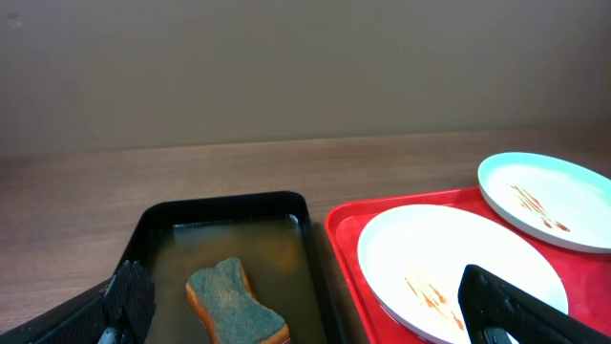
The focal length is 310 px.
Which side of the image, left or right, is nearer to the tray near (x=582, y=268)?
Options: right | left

right

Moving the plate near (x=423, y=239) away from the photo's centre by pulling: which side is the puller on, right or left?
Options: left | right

right

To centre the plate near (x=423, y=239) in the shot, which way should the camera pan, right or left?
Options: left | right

right

